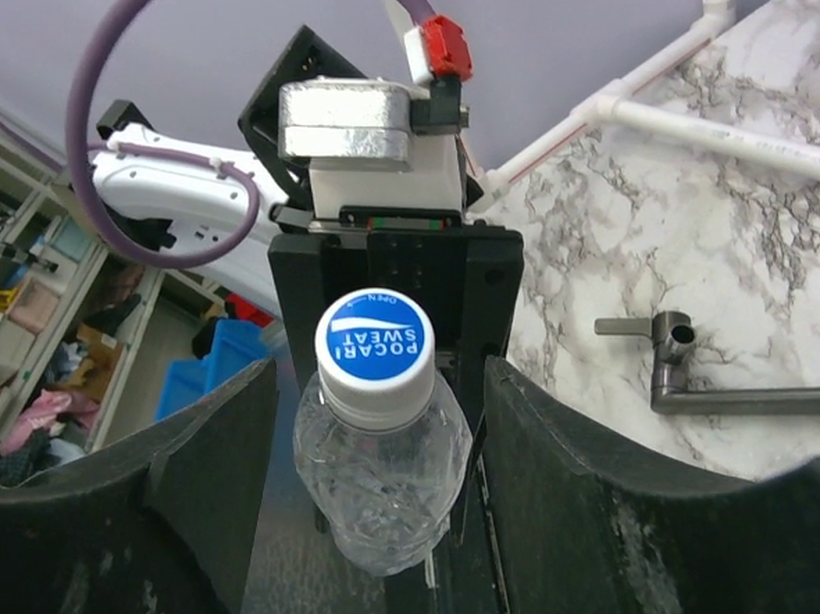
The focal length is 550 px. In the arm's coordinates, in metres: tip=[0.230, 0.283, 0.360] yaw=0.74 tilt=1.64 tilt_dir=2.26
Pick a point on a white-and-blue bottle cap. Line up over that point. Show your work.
White-and-blue bottle cap: pixel (375, 341)
Spot straight below the gripper: (378, 368)
Offset right in the picture ~ 0.011 m
Offset up in the picture ~ -0.006 m, after correcting for the viewing angle (in raw pixels, the point is above the landing spot)
Picture right, in the arm's axes = (cos(yaw), sin(yaw)) = (cos(0.74), sin(0.74)) = (0.738, 0.674)
Picture up, in the arm's axes = (-sin(yaw), cos(yaw)) = (-0.674, 0.738)
Move = offset right * picture right + offset up * picture up = 0.011 * (0.738, 0.674) + (-0.006) * (-0.674, 0.738) = (0.012, 0.003) m
Target = tip + move = (0.230, 0.283) + (0.012, 0.003) = (0.242, 0.286) m
Length of the move = sqrt(0.012**2 + 0.003**2) = 0.012 m
Lined up before moving (within 0.02 m)? 0.012 < 0.02, so yes
